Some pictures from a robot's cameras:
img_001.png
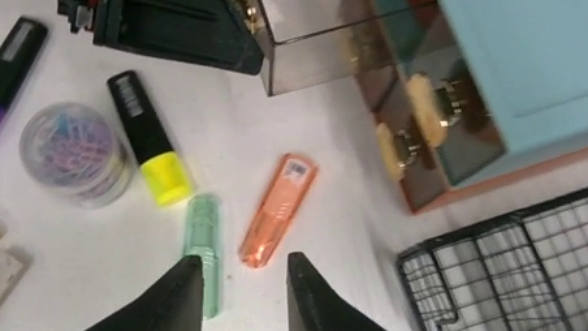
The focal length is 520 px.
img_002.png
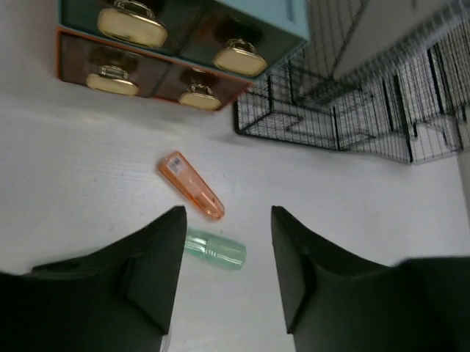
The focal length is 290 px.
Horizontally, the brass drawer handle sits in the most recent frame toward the left.
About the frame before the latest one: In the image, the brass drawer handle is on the right.
